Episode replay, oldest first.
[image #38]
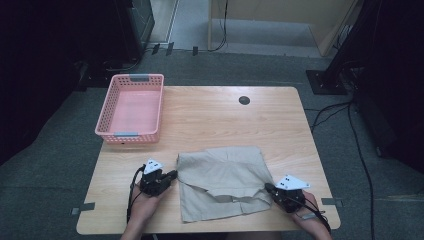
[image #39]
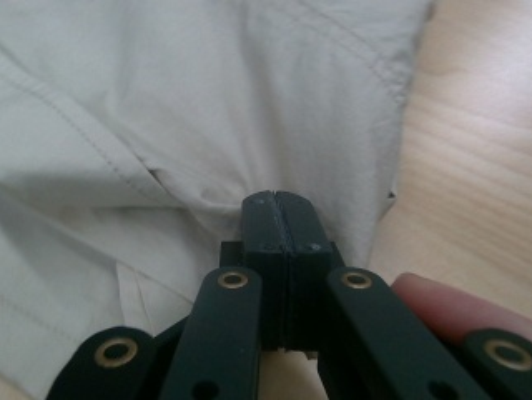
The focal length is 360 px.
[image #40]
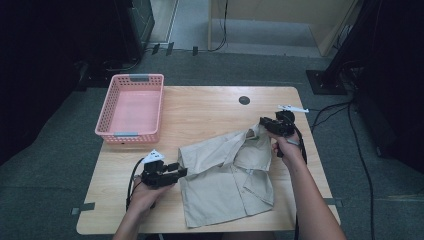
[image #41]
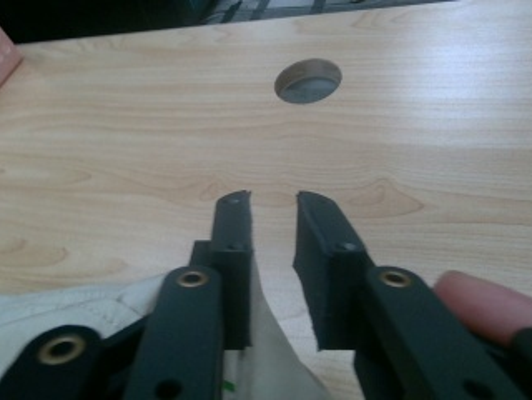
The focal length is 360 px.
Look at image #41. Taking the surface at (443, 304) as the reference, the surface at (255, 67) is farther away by nine inches.
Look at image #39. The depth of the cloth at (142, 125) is five inches.
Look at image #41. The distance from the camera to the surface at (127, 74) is thirteen inches.
